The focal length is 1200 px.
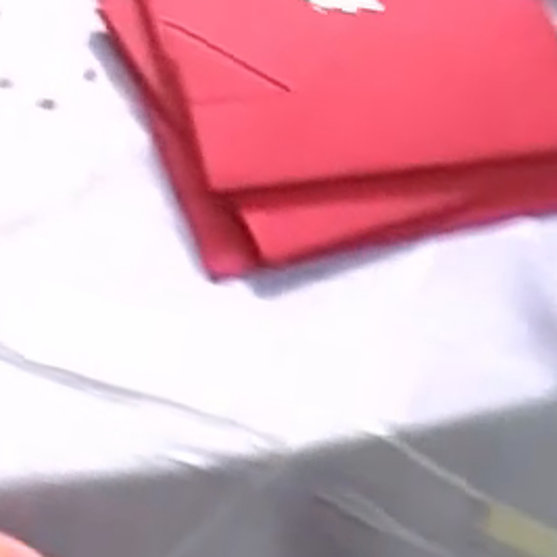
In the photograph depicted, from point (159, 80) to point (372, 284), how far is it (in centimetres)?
10.2

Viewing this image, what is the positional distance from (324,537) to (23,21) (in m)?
0.218

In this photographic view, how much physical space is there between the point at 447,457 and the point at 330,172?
0.097m

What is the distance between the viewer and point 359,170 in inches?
14.94

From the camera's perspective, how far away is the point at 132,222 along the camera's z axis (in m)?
0.379

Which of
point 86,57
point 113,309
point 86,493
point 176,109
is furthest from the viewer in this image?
point 86,57

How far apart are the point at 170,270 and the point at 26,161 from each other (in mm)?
70

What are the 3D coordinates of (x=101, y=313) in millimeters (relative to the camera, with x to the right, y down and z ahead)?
(-52, 10, 350)

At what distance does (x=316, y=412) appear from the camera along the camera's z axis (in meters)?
0.331

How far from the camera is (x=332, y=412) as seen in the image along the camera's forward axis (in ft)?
1.089

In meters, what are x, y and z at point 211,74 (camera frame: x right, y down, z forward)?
(-0.022, -0.066, 0.387)

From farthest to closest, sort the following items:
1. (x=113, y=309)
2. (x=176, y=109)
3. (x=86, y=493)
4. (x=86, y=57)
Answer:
(x=86, y=57)
(x=176, y=109)
(x=113, y=309)
(x=86, y=493)

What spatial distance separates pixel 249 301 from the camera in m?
0.359

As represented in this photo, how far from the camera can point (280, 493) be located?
1.107ft

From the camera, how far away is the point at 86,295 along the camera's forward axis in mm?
355

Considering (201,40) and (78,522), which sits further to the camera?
(201,40)

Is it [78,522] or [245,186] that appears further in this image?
[245,186]

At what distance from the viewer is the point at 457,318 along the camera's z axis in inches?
14.17

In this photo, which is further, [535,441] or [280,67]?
[280,67]

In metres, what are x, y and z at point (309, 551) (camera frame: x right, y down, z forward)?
(0.010, 0.085, 0.372)

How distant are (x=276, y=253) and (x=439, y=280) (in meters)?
0.051

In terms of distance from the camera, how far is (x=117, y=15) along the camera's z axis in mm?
431

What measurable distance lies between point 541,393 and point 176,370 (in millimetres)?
105
